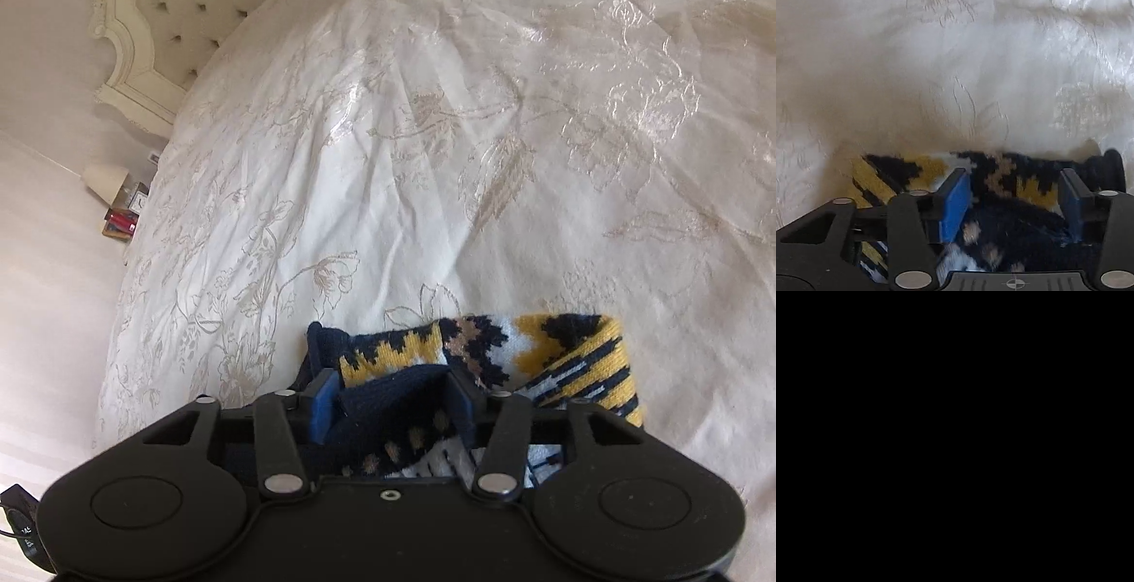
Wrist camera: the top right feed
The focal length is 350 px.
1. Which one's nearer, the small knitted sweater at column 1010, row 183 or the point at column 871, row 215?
The point at column 871, row 215.
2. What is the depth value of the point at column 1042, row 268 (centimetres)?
Approximately 17.6 cm.
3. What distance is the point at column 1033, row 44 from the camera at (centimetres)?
Somewhere near 23.2 cm.
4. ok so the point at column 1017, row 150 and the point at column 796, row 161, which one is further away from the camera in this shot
The point at column 1017, row 150 is the more distant one.
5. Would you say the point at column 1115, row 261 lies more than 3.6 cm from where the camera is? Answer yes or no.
yes
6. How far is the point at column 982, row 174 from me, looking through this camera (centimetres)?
It's roughly 17.8 cm from the lens.
